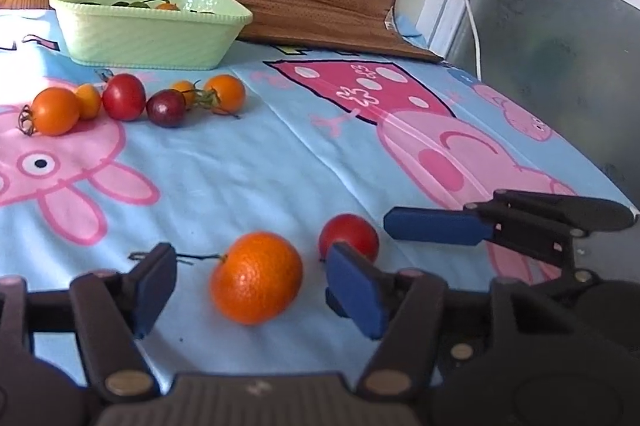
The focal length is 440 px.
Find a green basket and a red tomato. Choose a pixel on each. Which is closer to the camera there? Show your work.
Green basket: at (102, 34), depth ≈ 31.4 cm
Red tomato: at (347, 227), depth ≈ 19.9 cm
Depths: 19.9 < 31.4
Closer: red tomato
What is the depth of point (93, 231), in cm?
18.9
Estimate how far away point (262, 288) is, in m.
0.15
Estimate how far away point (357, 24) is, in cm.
67.7
